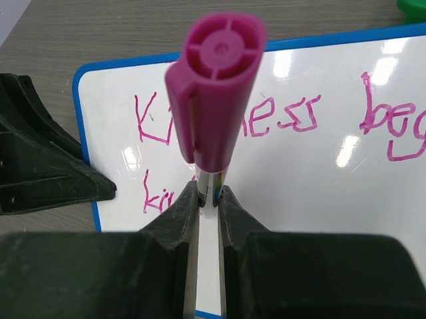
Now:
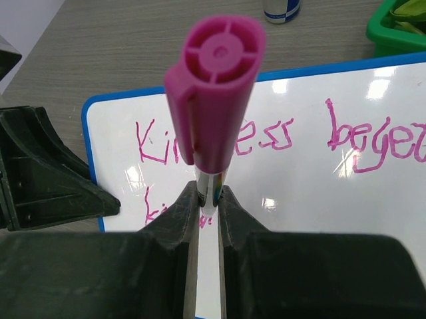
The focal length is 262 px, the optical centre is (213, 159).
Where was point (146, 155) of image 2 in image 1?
[146, 133]
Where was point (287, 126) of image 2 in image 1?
[312, 104]
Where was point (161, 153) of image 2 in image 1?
[163, 132]
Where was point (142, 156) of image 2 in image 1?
[142, 135]
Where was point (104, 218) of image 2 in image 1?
[98, 203]
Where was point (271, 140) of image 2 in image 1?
[292, 120]
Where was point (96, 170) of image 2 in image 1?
[89, 149]
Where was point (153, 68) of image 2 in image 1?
[153, 40]
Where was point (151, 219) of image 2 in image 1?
[150, 205]
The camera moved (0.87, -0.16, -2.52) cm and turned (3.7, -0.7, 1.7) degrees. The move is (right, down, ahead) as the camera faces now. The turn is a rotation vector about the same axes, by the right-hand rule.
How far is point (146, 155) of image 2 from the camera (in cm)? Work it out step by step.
In image 1: (146, 133)
Lens distortion: small
With the camera's turn undone = (146, 133) rotated by (-3.7, 0.7, -1.7) degrees = (149, 152)
Parallax in x = 149 − 146 = 3 px, too small to triangulate
Depth by eye ≈ 22.2 cm
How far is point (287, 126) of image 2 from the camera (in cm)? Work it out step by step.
In image 1: (312, 104)
Lens distortion: small
With the camera's turn undone = (312, 104) rotated by (-3.7, 0.7, -1.7) degrees = (313, 118)
Parallax in x = 313 − 287 = 26 px
Pixels from centre = 313 − 213 = 100 px
Depth = (focal length × move right − pixels from centre × move ahead) ÷ parallax = (262 × 0.87 − 100 × (-2.52)) ÷ 26 = (227.94 − (-252)) ÷ 26 = 479.94 ÷ 26 = 18.5 cm
